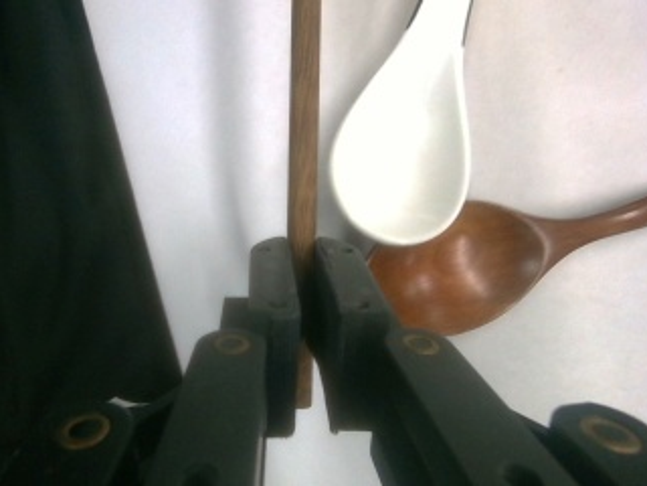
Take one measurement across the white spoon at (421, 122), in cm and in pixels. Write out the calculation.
Actual span: about 3.7 cm
Opposite edges: (344, 122), (466, 122)
Span in pixels = 466 - 344 = 122 px
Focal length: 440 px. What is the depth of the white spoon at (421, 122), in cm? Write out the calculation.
Depth = focal length * actual span / span in pixels = 440 * 3.7 / 122 = 13.3 cm
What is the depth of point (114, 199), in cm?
16.7
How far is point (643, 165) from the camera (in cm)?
16.0
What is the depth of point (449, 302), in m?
0.133
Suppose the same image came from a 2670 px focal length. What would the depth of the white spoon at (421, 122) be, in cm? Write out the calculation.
Depth = focal length * actual span / span in pixels = 2670 * 3.7 / 122 = 81.0 cm
